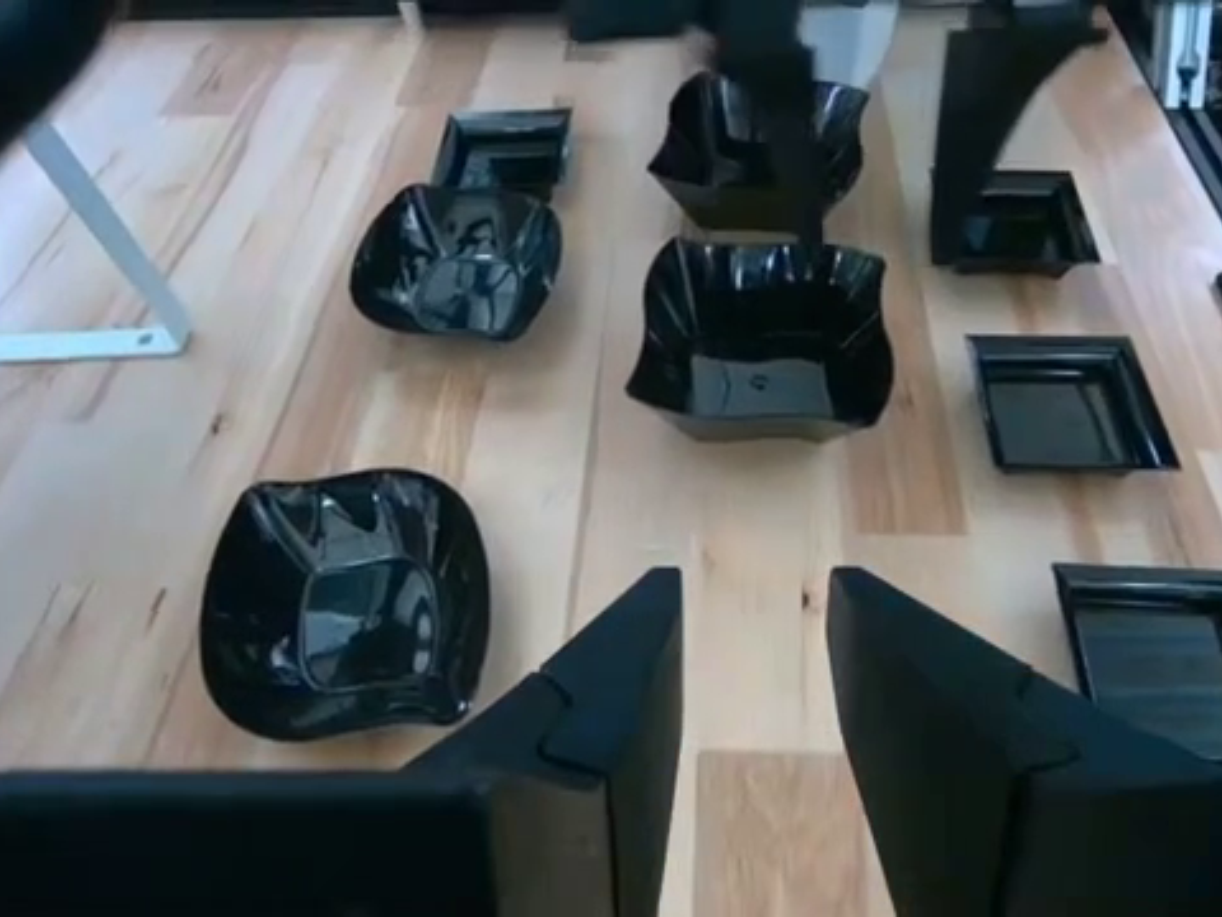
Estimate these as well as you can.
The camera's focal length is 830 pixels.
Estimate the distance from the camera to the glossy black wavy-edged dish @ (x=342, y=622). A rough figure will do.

10 inches

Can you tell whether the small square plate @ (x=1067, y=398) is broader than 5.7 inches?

no

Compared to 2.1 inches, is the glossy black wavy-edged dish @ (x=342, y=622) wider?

yes

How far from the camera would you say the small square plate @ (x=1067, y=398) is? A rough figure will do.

12 inches

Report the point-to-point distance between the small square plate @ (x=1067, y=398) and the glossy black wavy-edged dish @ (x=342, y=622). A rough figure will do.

10 inches

